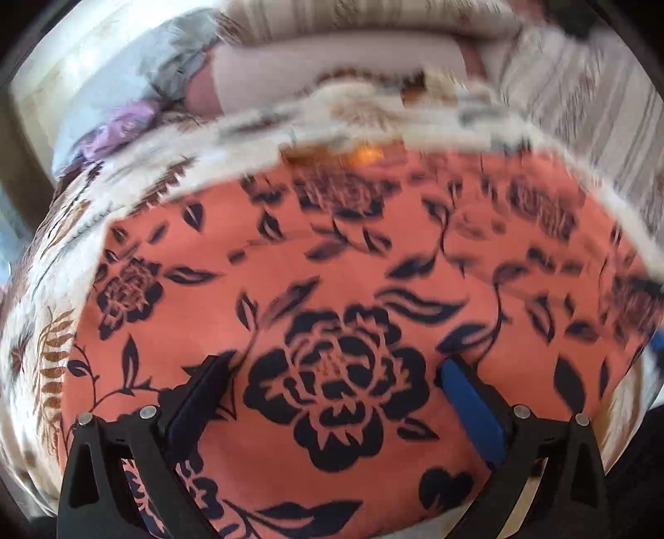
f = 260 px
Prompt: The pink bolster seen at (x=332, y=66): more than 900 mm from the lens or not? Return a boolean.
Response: false

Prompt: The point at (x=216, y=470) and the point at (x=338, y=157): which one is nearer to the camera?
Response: point at (x=216, y=470)

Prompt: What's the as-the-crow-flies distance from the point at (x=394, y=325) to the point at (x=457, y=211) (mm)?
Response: 94

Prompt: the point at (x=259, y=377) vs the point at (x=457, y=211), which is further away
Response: point at (x=457, y=211)

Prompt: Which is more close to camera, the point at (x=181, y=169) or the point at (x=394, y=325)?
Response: point at (x=394, y=325)

